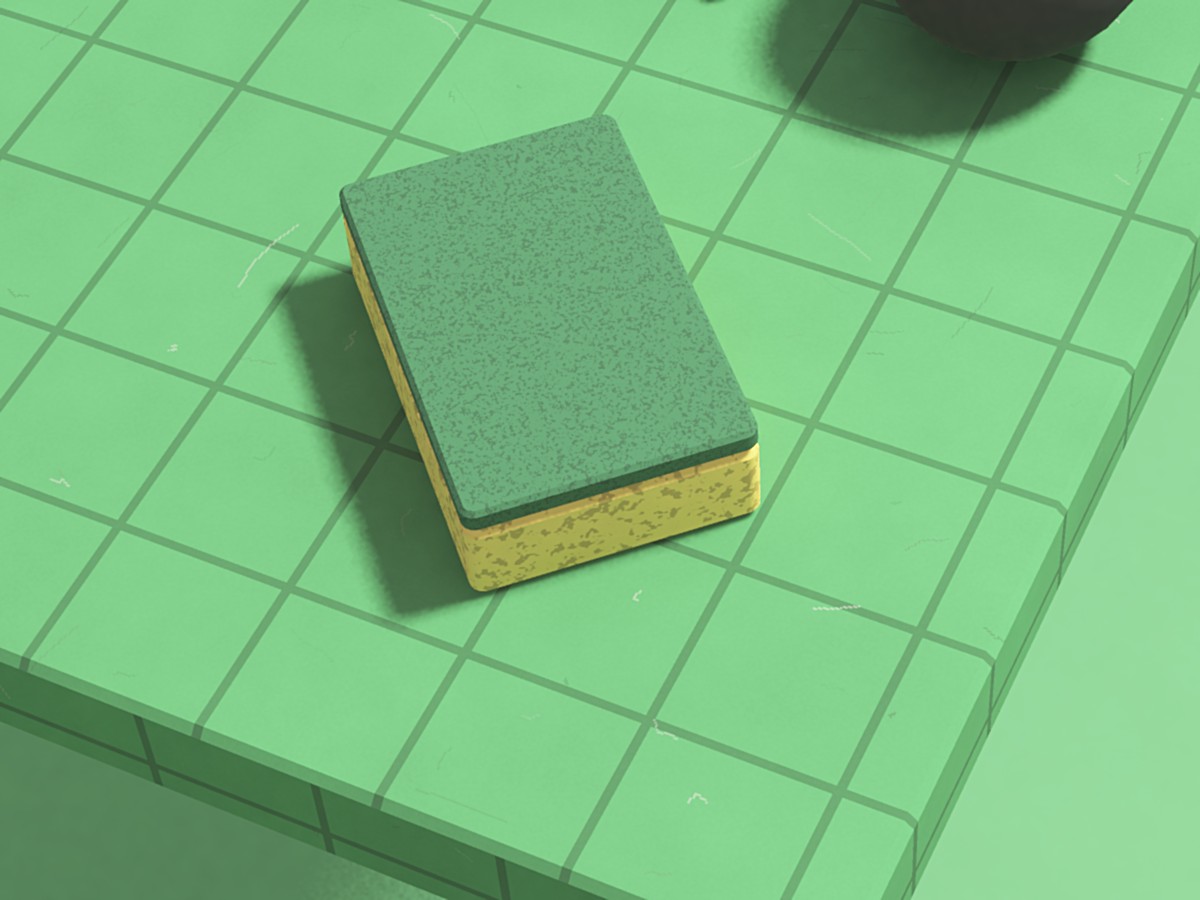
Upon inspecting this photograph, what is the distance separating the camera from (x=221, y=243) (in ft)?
2.288

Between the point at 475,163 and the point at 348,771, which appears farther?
the point at 475,163

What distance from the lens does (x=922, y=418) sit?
2.148ft

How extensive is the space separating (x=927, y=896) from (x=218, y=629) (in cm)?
104.2

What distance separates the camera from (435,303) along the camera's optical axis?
646 millimetres

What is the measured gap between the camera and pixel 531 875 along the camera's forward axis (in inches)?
23.48

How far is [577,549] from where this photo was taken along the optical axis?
0.630 m

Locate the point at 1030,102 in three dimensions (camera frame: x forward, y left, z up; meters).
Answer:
(0.710, -0.098, 0.079)

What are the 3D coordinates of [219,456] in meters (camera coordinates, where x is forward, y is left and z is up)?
(0.659, 0.081, -0.001)

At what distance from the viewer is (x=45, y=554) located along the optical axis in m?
0.646

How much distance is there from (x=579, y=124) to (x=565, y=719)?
13.9 centimetres

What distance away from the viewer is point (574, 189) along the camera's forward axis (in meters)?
0.664

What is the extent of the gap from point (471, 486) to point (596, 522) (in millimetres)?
28

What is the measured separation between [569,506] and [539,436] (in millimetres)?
15

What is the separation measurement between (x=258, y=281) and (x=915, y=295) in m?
0.145

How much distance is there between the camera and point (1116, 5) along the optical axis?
2.259ft

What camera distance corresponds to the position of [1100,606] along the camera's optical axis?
1.731 m

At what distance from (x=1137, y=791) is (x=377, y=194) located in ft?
3.514

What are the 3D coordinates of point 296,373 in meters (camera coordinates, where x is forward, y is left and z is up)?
(0.672, 0.066, 0.017)
